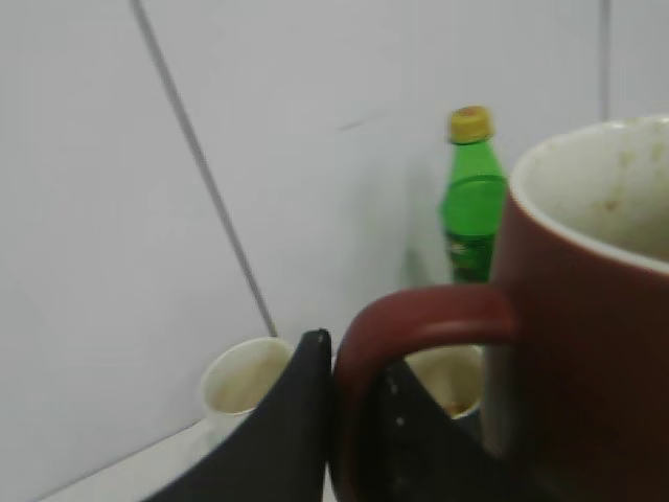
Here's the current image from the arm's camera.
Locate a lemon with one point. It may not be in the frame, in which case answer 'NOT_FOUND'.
NOT_FOUND

